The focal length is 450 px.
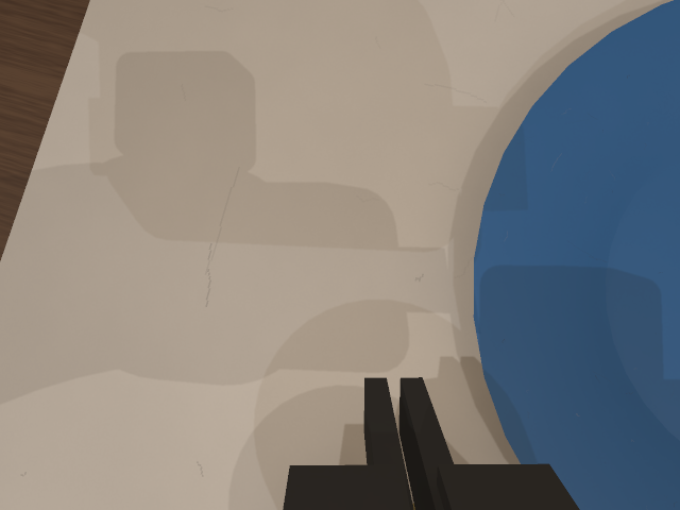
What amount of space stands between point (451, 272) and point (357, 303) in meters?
0.03

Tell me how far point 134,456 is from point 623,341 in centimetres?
16.6

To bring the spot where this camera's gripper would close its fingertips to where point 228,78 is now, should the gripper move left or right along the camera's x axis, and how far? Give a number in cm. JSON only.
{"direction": "left", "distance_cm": 5.2}

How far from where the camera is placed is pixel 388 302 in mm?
152

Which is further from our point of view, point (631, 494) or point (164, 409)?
point (164, 409)

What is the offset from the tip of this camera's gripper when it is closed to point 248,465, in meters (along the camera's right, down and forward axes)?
(-0.041, 0.042, 0.064)

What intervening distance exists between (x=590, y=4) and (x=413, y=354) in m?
0.14

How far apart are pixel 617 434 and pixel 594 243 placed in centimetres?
5.8

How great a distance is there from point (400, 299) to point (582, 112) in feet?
0.27

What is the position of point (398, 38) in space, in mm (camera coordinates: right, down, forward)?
(22, -79, 163)

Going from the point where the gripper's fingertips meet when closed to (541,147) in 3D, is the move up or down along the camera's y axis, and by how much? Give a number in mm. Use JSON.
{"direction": "up", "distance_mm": 63}

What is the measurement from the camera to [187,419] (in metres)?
0.15

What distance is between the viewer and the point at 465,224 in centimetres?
15.3

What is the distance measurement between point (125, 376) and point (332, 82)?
12.9 centimetres

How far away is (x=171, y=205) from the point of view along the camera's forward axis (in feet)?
0.53

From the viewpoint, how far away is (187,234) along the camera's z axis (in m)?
0.16

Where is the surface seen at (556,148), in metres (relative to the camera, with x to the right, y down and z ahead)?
(0.068, -0.034, 0.141)

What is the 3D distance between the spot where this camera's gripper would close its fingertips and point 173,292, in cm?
10.2

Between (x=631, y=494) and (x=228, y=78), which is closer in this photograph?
(x=631, y=494)

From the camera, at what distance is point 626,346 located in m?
0.14

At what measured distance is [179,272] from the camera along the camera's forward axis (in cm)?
16.0

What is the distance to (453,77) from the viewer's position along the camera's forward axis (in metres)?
0.16

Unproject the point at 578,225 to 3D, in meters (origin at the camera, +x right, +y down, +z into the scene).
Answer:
(0.075, -0.009, 0.140)

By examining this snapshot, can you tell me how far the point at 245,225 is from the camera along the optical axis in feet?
0.52
